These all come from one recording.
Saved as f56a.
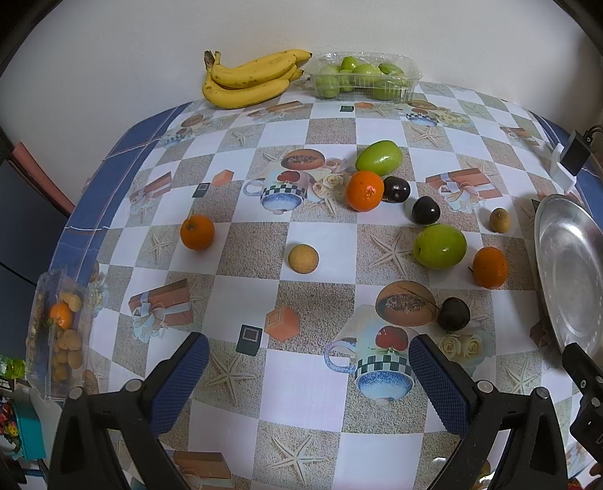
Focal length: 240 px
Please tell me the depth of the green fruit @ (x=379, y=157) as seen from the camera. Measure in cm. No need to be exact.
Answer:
The green fruit @ (x=379, y=157) lies at roughly 22 cm from the camera.
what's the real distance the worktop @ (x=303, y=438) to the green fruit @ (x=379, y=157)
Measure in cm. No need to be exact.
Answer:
The distance of the worktop @ (x=303, y=438) from the green fruit @ (x=379, y=157) is about 26 cm.
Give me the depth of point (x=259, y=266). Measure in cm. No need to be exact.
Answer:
Along the camera's viewing axis, point (x=259, y=266) is 22 cm out.
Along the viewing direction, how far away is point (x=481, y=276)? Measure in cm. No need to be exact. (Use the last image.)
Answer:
Seen from the camera, point (x=481, y=276) lies at a depth of 16 cm.
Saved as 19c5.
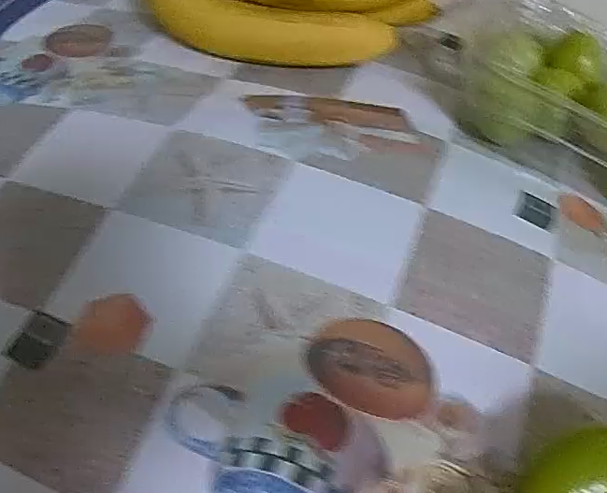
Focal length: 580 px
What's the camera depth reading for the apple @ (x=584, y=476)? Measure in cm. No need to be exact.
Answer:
From the viewpoint of this photo, the apple @ (x=584, y=476) is 17 cm away.
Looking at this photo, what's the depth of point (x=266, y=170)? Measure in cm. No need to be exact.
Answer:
The distance from the camera to point (x=266, y=170) is 28 cm.
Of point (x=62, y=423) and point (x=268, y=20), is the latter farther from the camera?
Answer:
yes
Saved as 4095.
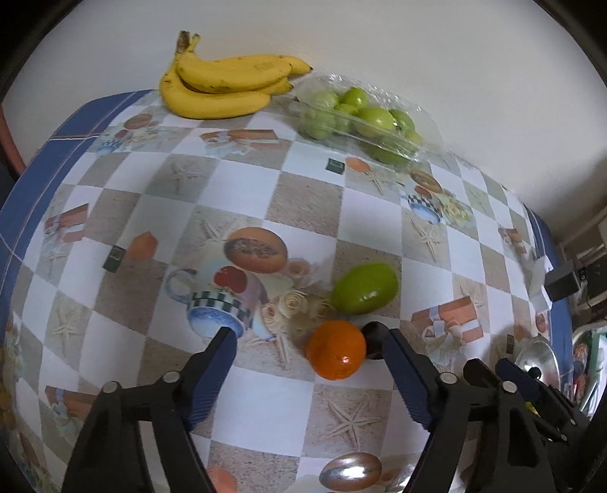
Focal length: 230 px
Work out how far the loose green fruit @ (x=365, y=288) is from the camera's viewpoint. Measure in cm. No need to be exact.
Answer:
The loose green fruit @ (x=365, y=288) sits 16 cm from the camera.
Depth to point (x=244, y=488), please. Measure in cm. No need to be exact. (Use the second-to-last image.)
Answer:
From where the picture was taken, point (x=244, y=488) is about 18 cm away.
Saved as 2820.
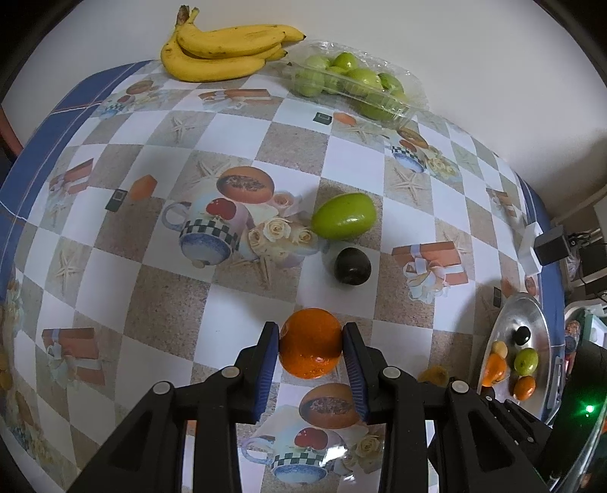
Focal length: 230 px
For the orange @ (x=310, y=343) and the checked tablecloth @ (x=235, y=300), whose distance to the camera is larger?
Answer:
Of the orange @ (x=310, y=343) and the checked tablecloth @ (x=235, y=300), the one sitting further away is the checked tablecloth.
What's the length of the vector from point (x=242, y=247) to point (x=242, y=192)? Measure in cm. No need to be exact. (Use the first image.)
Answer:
A straight line from point (x=242, y=247) to point (x=242, y=192) would be 7 cm long.
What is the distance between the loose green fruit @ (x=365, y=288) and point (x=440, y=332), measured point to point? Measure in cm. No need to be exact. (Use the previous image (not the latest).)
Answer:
Going straight from the loose green fruit @ (x=365, y=288) to point (x=440, y=332) covers 10 cm.
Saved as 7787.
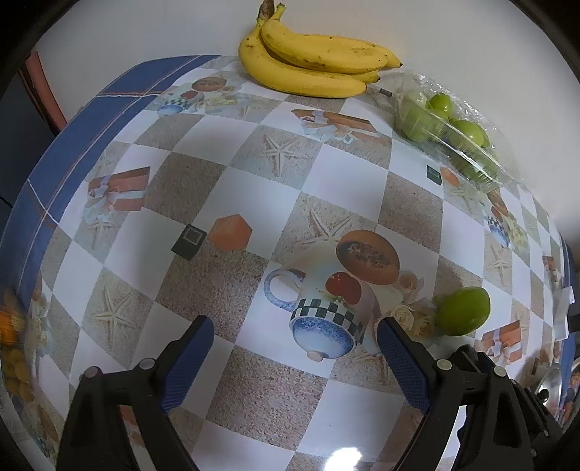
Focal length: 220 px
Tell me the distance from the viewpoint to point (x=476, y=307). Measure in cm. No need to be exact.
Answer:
Along the camera's viewing axis, point (x=476, y=307) is 12 cm out.
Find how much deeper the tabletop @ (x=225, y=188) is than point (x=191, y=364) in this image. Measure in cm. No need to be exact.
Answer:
With point (x=191, y=364) set to zero depth, the tabletop @ (x=225, y=188) sits at 9 cm.
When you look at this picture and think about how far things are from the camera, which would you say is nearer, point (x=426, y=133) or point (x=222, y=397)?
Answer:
Comparing how far point (x=426, y=133) and point (x=222, y=397) are from the camera, the nearer is point (x=222, y=397).
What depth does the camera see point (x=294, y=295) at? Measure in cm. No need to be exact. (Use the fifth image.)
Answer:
Along the camera's viewing axis, point (x=294, y=295) is 15 cm out.
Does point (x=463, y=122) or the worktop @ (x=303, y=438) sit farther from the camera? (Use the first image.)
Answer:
Checking point (x=463, y=122) against the worktop @ (x=303, y=438), the farther from the camera turns out to be point (x=463, y=122).
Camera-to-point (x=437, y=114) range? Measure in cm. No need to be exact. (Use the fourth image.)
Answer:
Measured from the camera, point (x=437, y=114) is 31 cm away.
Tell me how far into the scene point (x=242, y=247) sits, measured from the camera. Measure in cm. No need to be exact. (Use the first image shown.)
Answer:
Measured from the camera, point (x=242, y=247) is 23 cm away.
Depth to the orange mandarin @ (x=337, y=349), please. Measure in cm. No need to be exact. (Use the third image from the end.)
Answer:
The orange mandarin @ (x=337, y=349) sits 13 cm from the camera.
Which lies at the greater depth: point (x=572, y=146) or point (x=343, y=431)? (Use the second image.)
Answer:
Of point (x=572, y=146) and point (x=343, y=431), the camera is farther from point (x=572, y=146).
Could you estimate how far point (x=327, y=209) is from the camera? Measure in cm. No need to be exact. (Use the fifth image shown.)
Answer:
Looking through the camera, point (x=327, y=209) is about 17 cm away.
